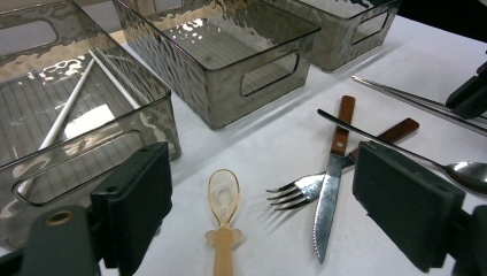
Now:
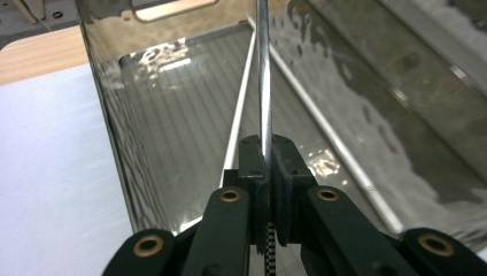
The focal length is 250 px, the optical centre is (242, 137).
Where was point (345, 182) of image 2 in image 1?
hidden
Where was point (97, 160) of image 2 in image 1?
out of view
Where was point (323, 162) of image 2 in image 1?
hidden
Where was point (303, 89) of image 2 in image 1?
[122, 85]
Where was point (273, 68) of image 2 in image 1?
[105, 78]
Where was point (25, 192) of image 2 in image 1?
out of view
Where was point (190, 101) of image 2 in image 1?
[31, 107]
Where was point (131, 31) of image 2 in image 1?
out of view
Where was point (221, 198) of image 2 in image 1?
on the gripper
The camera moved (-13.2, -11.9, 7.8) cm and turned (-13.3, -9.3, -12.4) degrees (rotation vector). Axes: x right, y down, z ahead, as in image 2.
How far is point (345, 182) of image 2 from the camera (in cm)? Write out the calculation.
Same point in image 1: hidden, so can't triangulate
Estimated depth ≈ 19.1 cm
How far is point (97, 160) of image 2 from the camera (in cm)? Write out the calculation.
Same point in image 1: out of view, so can't triangulate
Estimated depth ≈ 19.8 cm
